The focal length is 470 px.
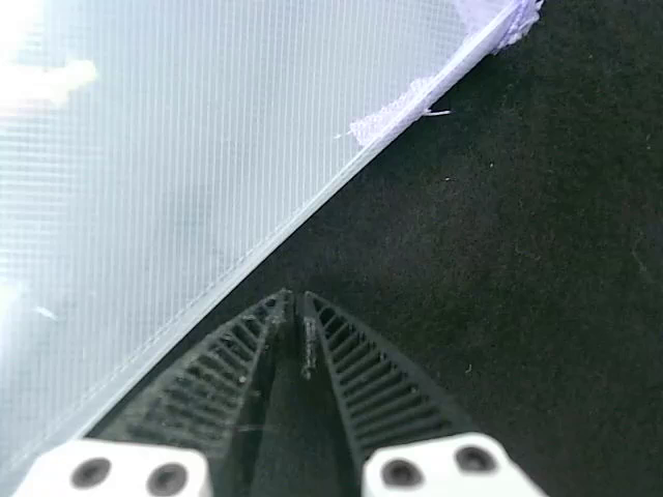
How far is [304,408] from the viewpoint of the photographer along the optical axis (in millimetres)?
150

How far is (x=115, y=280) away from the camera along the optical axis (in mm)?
150

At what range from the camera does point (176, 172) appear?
15.8 cm

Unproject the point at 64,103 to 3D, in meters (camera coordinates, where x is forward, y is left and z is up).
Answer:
(0.155, 0.085, 0.045)

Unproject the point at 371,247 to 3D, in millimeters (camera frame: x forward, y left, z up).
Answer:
(159, -16, -2)

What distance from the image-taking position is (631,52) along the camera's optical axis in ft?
0.567

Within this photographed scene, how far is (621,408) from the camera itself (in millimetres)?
162

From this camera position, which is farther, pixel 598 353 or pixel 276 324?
pixel 598 353

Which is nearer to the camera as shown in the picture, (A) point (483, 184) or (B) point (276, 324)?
(B) point (276, 324)

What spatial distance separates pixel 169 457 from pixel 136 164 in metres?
0.107

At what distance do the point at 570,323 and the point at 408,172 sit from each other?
77mm

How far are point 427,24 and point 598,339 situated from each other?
0.125 m

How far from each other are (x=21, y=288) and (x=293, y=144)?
0.319 feet

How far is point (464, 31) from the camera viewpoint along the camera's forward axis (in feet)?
0.552

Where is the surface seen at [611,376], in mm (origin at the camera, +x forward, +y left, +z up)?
(163, -99, -47)

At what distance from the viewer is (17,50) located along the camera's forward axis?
15.3cm

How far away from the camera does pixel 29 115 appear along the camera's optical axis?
15.3cm

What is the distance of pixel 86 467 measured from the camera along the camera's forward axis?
75 mm

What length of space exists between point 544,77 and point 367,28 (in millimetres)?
66

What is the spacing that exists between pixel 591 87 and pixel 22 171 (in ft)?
0.650

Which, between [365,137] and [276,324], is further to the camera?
[365,137]
